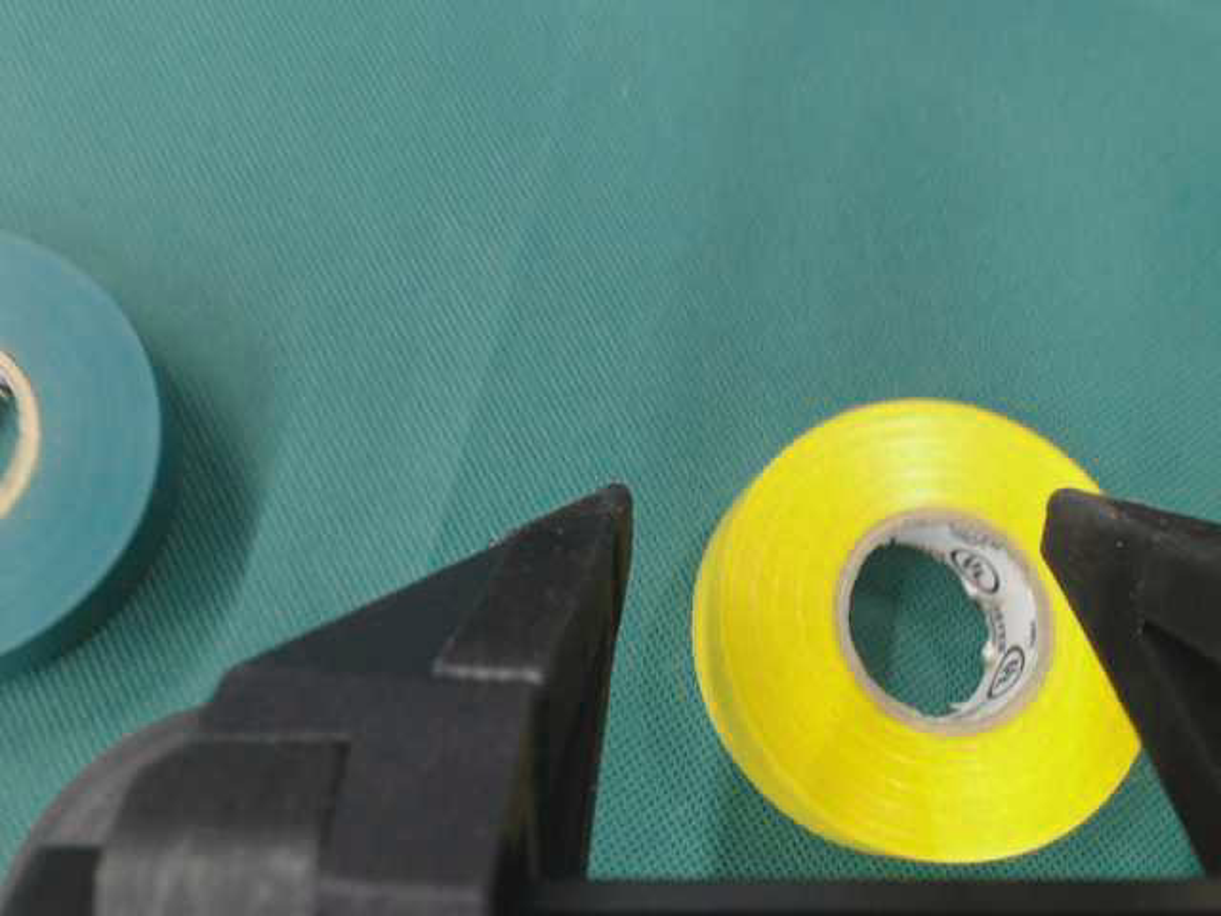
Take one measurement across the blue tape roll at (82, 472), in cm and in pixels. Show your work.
Real size ≈ 5.7 cm
Edges: (82, 275), (82, 638)
Apparent size = 638 − 275 = 363 px
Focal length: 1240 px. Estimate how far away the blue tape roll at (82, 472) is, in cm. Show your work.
Depth = focal length × real size ÷ apparent size = 1240 × 5.7 ÷ 363 = 19.5 cm
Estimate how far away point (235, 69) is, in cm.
22.8
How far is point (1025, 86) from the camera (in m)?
0.252
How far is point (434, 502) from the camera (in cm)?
21.1
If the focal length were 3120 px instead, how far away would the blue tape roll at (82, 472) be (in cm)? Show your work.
Depth = focal length × real size ÷ apparent size = 3120 × 5.7 ÷ 363 = 49.0 cm
